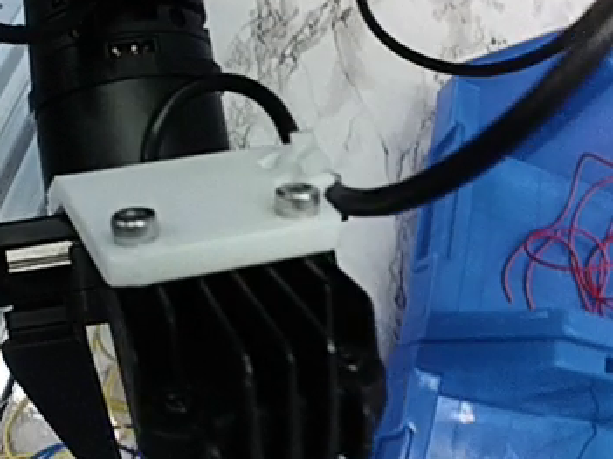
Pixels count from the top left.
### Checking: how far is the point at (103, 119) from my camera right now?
~14.2 centimetres

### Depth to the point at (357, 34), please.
~37.7 centimetres

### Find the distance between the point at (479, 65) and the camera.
~29.5 centimetres

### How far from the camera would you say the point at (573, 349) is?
~21.7 centimetres

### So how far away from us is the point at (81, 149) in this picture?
~14.3 centimetres

